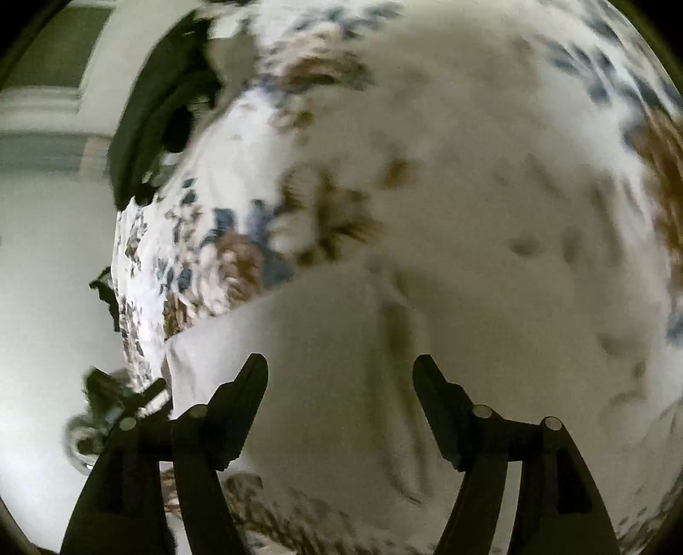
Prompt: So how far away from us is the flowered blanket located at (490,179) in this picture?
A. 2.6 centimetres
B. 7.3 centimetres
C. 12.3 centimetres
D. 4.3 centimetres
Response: C

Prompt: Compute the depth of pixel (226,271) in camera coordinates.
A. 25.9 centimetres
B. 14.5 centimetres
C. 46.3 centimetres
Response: A

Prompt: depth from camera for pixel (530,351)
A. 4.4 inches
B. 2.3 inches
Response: A

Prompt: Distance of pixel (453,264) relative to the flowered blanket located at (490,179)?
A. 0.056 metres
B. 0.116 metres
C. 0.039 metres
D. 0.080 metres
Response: A

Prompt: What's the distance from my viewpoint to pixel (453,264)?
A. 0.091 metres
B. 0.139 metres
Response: B

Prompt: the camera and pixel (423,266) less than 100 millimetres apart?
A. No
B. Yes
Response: A

